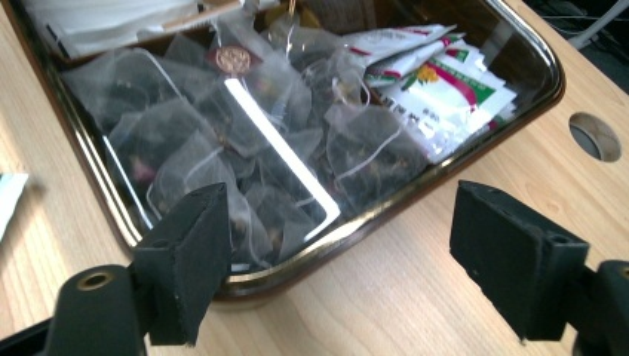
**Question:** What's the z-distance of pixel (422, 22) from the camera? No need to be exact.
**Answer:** Roughly 26 cm

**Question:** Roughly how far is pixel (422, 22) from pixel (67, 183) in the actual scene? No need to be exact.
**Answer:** Roughly 26 cm

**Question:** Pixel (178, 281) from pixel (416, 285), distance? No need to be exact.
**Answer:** Roughly 15 cm

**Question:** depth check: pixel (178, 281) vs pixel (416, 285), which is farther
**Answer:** Pixel (416, 285)

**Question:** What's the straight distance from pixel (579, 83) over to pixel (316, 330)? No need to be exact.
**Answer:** Roughly 33 cm

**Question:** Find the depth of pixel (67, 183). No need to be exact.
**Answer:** Roughly 16 cm

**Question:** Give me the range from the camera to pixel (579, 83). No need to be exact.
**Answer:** Roughly 30 cm

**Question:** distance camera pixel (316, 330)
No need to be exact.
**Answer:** Roughly 16 cm

